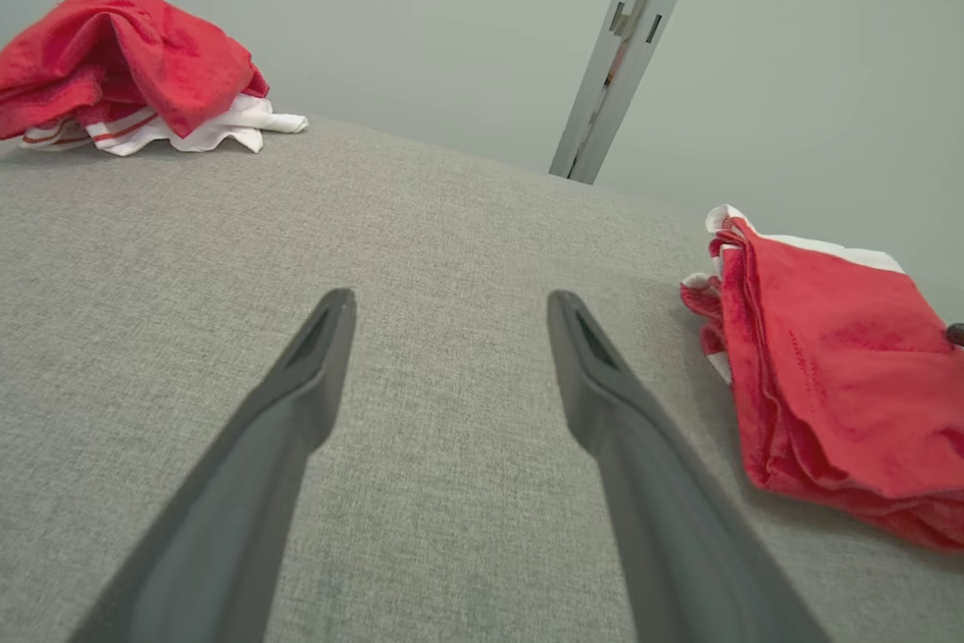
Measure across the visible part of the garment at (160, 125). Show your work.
True size: about 18.4 cm
Opposite edges: (29, 128), (307, 122)
Apparent size = sqrt((307 - 29)^2 + (128 - 122)^2) = 278 px
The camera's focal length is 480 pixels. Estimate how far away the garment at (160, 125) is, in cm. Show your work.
Depth = focal length * true size / apparent size = 480 * 18.4 / 278 = 31.8 cm
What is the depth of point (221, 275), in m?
0.239
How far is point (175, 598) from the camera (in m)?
0.050
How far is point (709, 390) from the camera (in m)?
0.245
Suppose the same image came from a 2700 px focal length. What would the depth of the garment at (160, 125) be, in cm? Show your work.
Depth = focal length * true size / apparent size = 2700 * 18.4 / 278 = 178.7 cm
